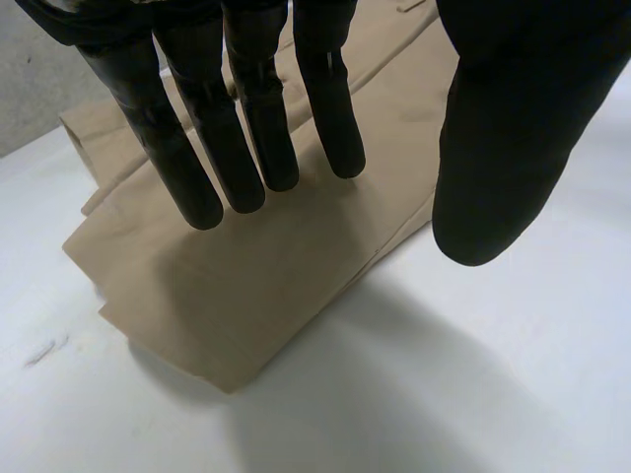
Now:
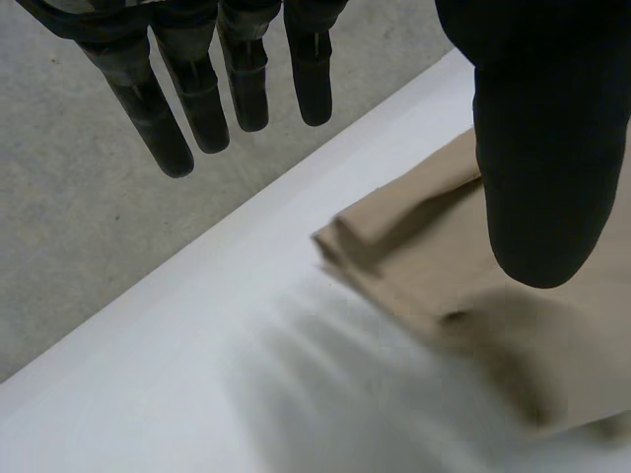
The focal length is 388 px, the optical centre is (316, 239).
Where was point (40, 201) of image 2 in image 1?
out of view
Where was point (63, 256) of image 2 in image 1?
out of view
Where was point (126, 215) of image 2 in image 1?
[40, 59]
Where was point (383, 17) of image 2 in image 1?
out of view
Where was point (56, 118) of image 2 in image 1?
out of view
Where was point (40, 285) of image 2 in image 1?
out of view
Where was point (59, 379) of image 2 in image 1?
out of view
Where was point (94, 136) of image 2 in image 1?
out of view
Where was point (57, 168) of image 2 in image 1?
out of view
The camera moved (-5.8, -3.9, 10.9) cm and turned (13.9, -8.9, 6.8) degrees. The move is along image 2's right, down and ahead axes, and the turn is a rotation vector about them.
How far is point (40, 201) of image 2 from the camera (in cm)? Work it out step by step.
Match in image 1: out of view, so can't triangulate
Depth by eye ≈ 54.5 cm
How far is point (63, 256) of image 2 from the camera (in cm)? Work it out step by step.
Match in image 1: out of view, so can't triangulate
Depth by eye ≈ 56.9 cm
